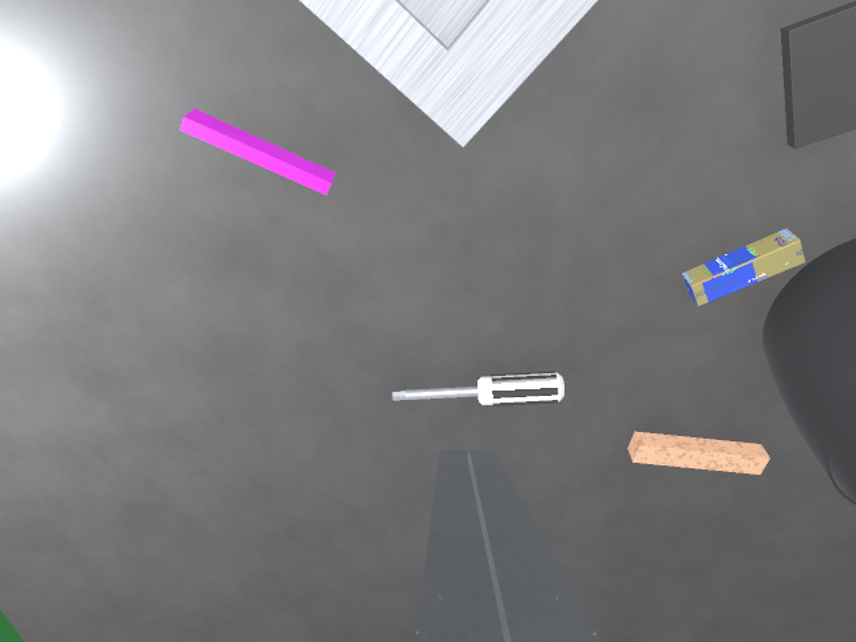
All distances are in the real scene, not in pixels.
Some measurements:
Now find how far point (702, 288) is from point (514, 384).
~0.143 meters.
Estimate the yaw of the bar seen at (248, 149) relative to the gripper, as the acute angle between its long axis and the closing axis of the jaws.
~24°.
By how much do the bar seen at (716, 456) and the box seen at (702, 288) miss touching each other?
~0.130 meters.
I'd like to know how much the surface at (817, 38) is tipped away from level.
~0°.
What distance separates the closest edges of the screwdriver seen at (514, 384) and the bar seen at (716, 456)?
~0.082 meters.
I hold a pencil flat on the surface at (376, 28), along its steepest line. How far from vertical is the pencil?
~90°.
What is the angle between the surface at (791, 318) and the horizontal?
~80°.
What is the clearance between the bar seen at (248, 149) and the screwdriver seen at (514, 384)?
~0.161 meters.
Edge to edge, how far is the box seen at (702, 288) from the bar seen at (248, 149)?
~0.240 meters.
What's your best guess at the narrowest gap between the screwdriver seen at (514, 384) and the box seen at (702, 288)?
~0.105 meters.
